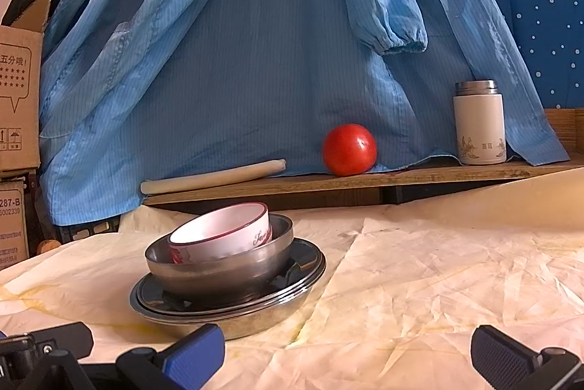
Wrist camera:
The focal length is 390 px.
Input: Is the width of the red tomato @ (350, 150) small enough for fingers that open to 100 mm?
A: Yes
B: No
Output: A: Yes
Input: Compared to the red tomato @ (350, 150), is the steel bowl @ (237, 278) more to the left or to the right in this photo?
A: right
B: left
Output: B: left
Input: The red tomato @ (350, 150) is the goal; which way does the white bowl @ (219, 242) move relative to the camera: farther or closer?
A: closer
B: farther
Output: B: farther
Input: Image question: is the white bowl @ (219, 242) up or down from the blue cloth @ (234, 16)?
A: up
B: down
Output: B: down
